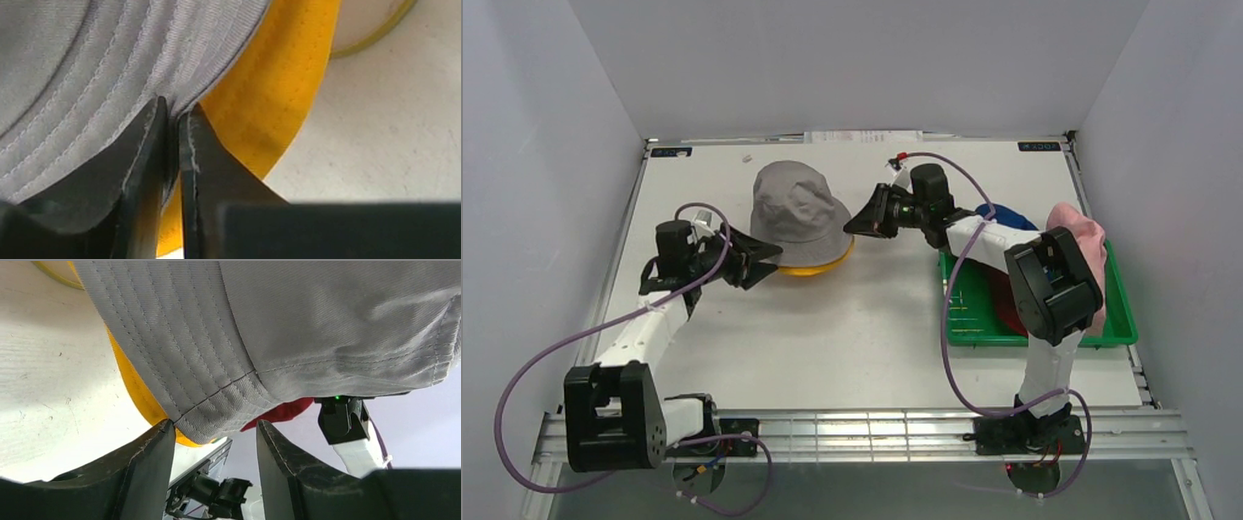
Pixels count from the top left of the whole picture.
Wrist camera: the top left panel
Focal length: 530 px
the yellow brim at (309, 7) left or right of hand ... right
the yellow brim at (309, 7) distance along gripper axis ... 20 millimetres
